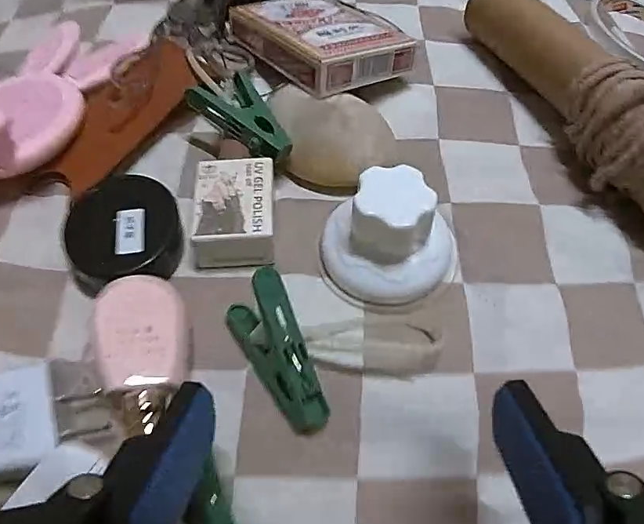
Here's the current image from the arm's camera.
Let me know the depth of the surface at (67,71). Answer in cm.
22 cm

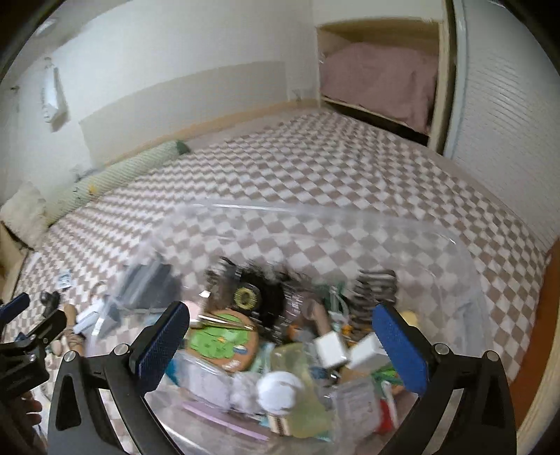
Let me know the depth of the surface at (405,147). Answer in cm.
72 cm

